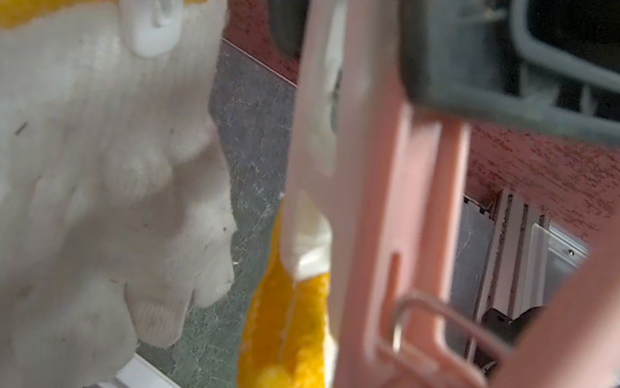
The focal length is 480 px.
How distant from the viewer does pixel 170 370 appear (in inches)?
17.59

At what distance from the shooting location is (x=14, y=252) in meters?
0.143

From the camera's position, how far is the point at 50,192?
141 mm

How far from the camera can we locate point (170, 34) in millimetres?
122

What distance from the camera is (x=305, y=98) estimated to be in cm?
6.7

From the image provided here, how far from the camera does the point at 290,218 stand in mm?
81

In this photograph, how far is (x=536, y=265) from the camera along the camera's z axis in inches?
25.61

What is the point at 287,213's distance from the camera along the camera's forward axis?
0.082 metres
